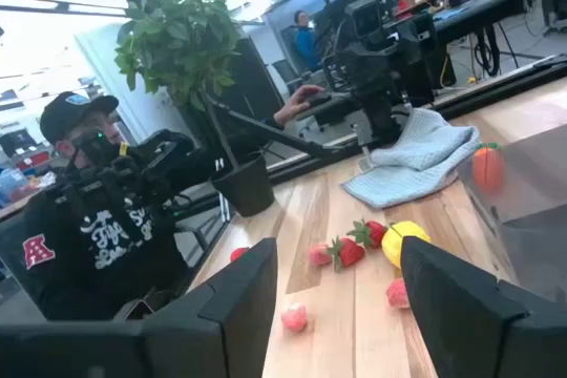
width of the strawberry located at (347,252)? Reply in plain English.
The strawberry located at (347,252): about 32mm.
